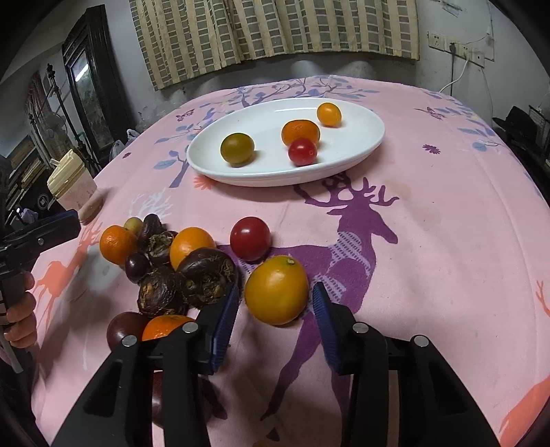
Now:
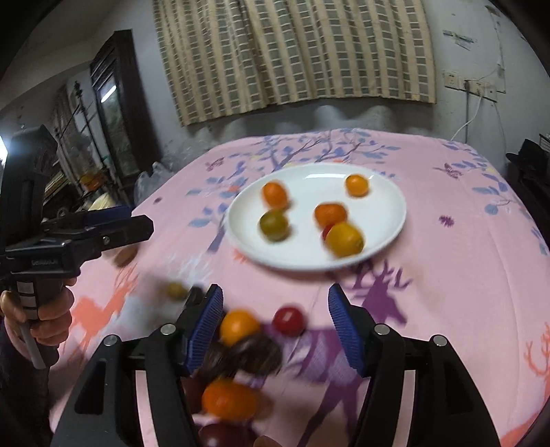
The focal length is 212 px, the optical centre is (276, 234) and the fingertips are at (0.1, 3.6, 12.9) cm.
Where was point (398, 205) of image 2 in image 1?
[375, 126]
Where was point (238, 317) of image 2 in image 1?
[187, 234]
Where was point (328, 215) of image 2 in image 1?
[296, 129]
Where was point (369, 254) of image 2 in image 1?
[344, 166]
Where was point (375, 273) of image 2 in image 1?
[353, 189]
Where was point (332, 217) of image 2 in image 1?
[301, 131]
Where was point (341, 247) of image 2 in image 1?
[311, 158]
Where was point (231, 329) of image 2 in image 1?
[179, 249]
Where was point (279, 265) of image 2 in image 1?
[241, 180]
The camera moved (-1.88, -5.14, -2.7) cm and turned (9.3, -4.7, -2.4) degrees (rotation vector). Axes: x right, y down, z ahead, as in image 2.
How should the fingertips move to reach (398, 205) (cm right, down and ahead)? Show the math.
Same point in image 1: (375, 126)
Lens distortion: too large to triangulate
Depth by eye ≈ 24.7 cm
Right of the camera ≈ 16.3 cm
Down from the camera ≈ -3.8 cm
From the fingertips = (right, down, depth) - fingertips = (16.3, -3.8, 24.7) - (0.1, 3.6, 12.9) = (16.2, -7.4, 11.8) cm
Would closing now pinch that exact spot? no
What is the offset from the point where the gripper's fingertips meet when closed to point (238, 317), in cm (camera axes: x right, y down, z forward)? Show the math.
Same point in image 1: (187, 234)
Lens distortion: too large to triangulate
Depth by eye ≈ 17.5 cm
Right of the camera ≈ -3.4 cm
Down from the camera ≈ 7.3 cm
From the fingertips = (right, down, depth) - fingertips = (-3.4, 7.3, 17.5) - (0.1, 3.6, 12.9) = (-3.5, 3.7, 4.6) cm
Would closing now pinch that exact spot? no
